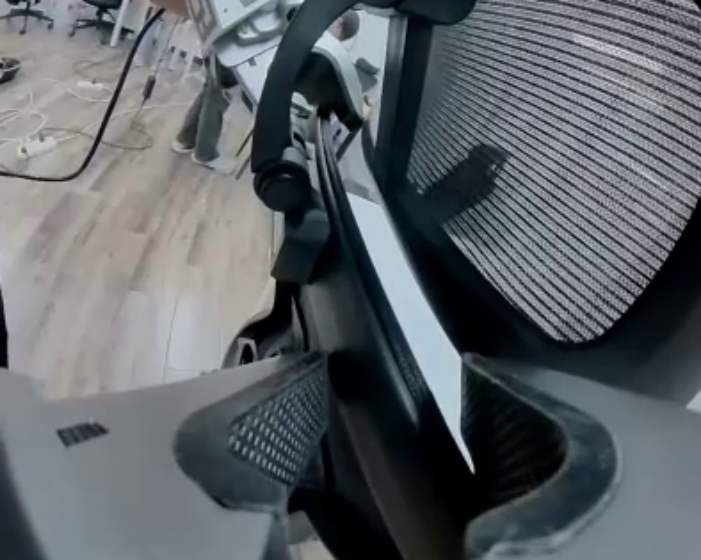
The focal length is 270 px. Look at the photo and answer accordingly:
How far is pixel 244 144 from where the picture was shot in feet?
5.241

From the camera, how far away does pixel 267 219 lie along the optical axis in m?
1.355

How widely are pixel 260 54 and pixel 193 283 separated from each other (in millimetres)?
961

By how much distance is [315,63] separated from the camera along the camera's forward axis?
8.25 inches

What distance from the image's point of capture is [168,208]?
3.563ft

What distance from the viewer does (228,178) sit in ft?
4.544

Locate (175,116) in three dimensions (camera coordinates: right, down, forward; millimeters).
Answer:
(-1191, -998, 1439)

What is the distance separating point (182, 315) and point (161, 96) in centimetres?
166.4

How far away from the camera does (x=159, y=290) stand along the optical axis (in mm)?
888

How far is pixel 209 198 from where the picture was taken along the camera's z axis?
1.240 meters

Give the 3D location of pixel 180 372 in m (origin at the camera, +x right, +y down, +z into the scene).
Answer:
(-0.526, 0.296, 0.788)

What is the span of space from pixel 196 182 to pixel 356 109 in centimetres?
133.1

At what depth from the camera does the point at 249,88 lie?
19.7 cm

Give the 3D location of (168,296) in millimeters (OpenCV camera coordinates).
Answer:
(-643, 74, 897)

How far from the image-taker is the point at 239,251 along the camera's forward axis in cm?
116.2

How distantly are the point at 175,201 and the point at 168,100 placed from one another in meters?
1.063

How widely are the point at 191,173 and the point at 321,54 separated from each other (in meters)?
1.378
